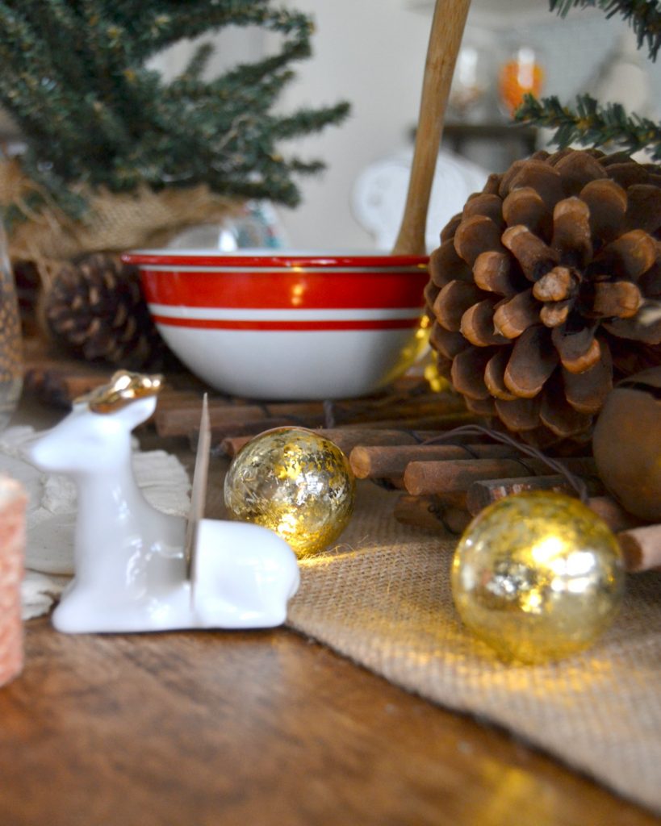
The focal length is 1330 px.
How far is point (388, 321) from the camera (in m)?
0.587
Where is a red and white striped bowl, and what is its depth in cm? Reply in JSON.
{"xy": [288, 319], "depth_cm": 57.7}
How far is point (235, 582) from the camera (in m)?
0.410
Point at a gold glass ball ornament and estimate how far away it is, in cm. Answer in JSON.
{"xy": [537, 576], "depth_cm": 38.9}
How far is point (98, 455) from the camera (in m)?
0.408
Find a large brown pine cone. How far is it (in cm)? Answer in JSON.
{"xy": [102, 312], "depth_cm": 68.8}
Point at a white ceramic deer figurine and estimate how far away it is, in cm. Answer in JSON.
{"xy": [151, 537], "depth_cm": 41.6}
